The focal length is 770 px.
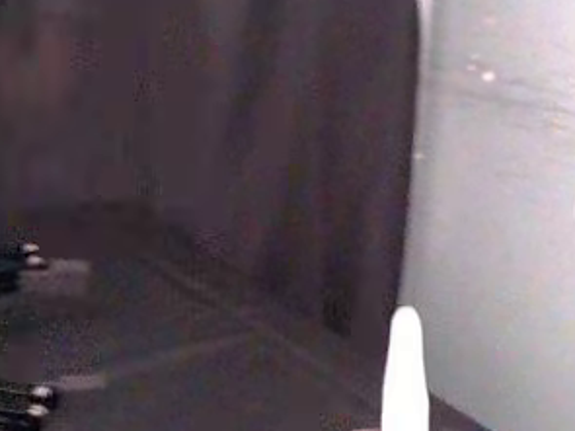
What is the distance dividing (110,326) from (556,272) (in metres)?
0.460

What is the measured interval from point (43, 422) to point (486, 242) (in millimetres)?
621

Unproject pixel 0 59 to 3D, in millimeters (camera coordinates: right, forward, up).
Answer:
(-288, 789, 158)

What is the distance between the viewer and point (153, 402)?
0.523 meters

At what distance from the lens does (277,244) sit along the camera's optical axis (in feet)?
3.120

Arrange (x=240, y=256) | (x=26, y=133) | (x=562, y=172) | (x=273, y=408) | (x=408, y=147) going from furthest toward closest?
(x=240, y=256) > (x=408, y=147) > (x=26, y=133) > (x=562, y=172) > (x=273, y=408)

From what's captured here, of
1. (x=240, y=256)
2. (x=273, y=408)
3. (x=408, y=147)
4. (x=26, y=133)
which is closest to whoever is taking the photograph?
(x=273, y=408)

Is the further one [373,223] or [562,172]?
[373,223]

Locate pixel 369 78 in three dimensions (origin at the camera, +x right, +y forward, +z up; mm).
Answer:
(95, 876, 158)

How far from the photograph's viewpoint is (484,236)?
0.869 meters

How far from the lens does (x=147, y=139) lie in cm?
88.2

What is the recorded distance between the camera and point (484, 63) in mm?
829

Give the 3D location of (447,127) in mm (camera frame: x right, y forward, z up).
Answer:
(188, 885, 103)

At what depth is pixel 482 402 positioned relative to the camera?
915mm

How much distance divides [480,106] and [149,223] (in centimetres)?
38.8

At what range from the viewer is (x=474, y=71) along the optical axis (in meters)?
0.841

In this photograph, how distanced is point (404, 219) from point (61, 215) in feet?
1.275

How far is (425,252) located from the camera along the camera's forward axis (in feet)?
3.104

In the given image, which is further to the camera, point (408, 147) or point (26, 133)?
point (408, 147)

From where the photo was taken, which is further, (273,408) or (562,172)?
(562,172)

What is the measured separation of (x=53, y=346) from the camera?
587mm

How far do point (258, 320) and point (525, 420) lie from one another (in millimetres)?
397

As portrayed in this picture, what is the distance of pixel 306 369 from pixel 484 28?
17.79 inches
